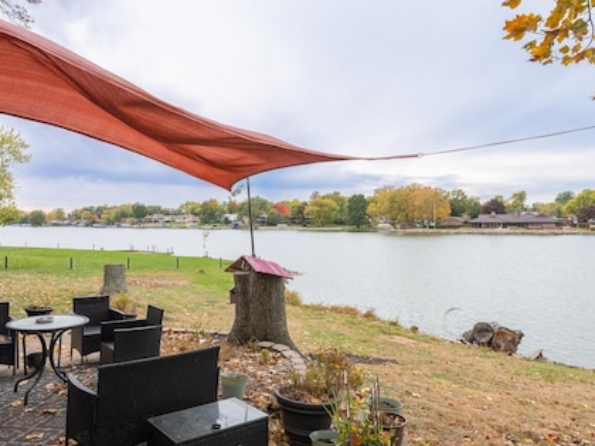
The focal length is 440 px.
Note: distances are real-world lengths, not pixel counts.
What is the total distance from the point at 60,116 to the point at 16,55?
856mm

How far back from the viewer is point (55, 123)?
3.52 meters

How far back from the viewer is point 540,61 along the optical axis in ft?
12.1

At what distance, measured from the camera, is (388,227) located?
68.8 metres

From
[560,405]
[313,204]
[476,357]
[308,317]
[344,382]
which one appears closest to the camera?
[344,382]

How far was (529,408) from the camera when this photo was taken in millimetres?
5248

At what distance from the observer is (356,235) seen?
6379cm

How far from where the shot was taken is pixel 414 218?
218 ft

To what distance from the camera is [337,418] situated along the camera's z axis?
2.84 meters

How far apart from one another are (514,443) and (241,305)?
375cm

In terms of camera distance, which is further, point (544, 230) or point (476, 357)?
point (544, 230)

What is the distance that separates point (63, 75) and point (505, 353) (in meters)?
11.1

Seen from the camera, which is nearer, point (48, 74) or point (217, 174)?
point (48, 74)

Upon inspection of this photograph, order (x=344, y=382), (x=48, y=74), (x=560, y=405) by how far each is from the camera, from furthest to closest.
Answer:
1. (x=560, y=405)
2. (x=344, y=382)
3. (x=48, y=74)

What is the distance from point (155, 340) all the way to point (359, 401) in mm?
2313

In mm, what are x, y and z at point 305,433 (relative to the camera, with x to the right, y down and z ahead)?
(60, 1565, 3152)

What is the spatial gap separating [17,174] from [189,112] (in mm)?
22721

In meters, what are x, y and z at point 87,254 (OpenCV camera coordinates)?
(-14.91, 2.33, 32.13)

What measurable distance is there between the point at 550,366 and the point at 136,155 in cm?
930

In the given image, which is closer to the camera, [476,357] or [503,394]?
[503,394]

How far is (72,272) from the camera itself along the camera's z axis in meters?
17.8

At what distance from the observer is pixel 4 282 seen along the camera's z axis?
13.6 meters

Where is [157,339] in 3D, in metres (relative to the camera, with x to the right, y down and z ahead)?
(-1.50, 1.27, 4.77)
